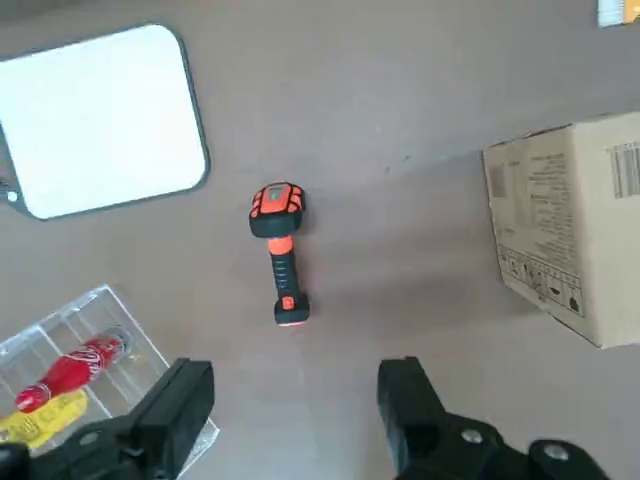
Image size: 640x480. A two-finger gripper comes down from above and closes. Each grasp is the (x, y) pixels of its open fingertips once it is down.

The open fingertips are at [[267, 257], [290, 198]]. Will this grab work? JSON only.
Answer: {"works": false, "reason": "slips"}

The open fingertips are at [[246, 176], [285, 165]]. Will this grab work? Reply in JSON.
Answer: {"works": false, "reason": "misses"}

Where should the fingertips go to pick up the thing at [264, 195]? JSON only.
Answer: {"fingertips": [[266, 256], [303, 249]]}

